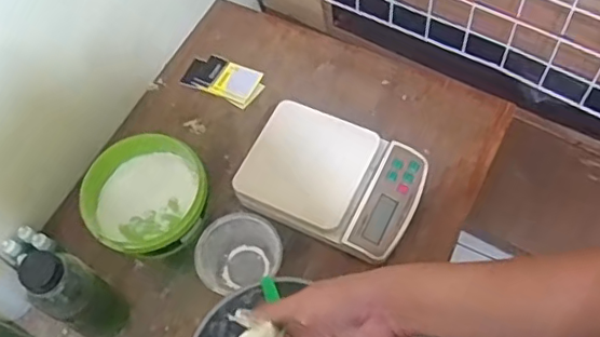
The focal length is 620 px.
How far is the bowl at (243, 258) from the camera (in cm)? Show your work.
Edge pixels: (195, 270), (279, 235)
Actual span ≈ 11.3 cm
Span in pixels = √((279 − 195)² + (270 − 235)²) = 91 px
Distance = focal length × actual span ÷ span in pixels = 620 × 11.3 ÷ 91 = 77.0 cm
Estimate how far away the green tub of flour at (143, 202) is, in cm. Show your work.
Edge pixels: (78, 196), (208, 196)
Actual span ≈ 16.9 cm
Span in pixels = 208 − 78 = 130 px
Distance = focal length × actual span ÷ span in pixels = 620 × 16.9 ÷ 130 = 80.6 cm
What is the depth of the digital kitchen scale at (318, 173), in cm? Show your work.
Edge pixels: (253, 144), (413, 216)
Actual span ≈ 22.5 cm
Span in pixels = √((413 − 253)² + (216 − 144)²) = 175 px
Distance = focal length × actual span ÷ span in pixels = 620 × 22.5 ÷ 175 = 79.7 cm
